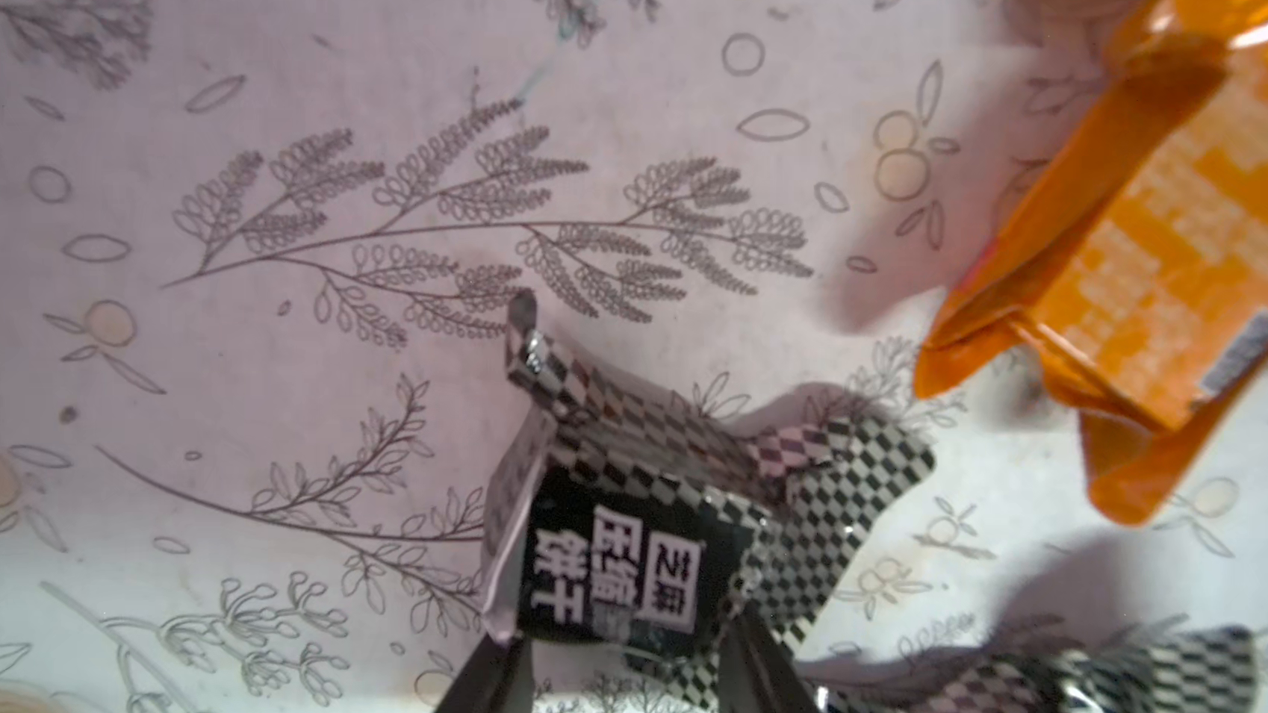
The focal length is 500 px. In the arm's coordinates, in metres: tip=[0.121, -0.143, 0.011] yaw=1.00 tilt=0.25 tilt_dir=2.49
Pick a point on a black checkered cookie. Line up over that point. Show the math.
Black checkered cookie: at (616, 568)
Where the gripper would land: (632, 606)
Offset right in the image ≈ -0.003 m
Offset up in the image ≈ 0.023 m
Image right, in the arm's axes = (cos(yaw), sin(yaw)) = (cos(1.00), sin(1.00)) = (0.540, 0.841)
Image up, in the arm's axes = (-sin(yaw), cos(yaw)) = (-0.841, 0.540)
Move = offset right · image right + offset up · image up = -0.003 · (0.540, 0.841) + 0.023 · (-0.841, 0.540) = (-0.021, 0.010) m
Goal = tip + move = (0.121, -0.143) + (-0.021, 0.010) = (0.100, -0.133) m
Length of the move = √((-0.021)² + 0.010²) = 0.023 m
Lined up to begin with (within 0.02 m)? 0.023 ≥ 0.02, so no
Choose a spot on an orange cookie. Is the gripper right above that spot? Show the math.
Orange cookie: at (1174, 219)
Where the gripper would land: (632, 606)
Offset right in the image ≈ 0.070 m
Offset up in the image ≈ 0.069 m
Image right, in the arm's axes = (cos(yaw), sin(yaw)) = (cos(1.00), sin(1.00)) = (0.540, 0.841)
Image up, in the arm's axes = (-sin(yaw), cos(yaw)) = (-0.841, 0.540)
Move = offset right · image right + offset up · image up = 0.070 · (0.540, 0.841) + 0.069 · (-0.841, 0.540) = (-0.020, 0.096) m
Goal = tip + move = (0.121, -0.143) + (-0.020, 0.096) = (0.101, -0.047) m
Length of the move = √((-0.020)² + 0.096²) = 0.098 m
Lined up (within 0.02 m)? 0.098 ≥ 0.02, so no
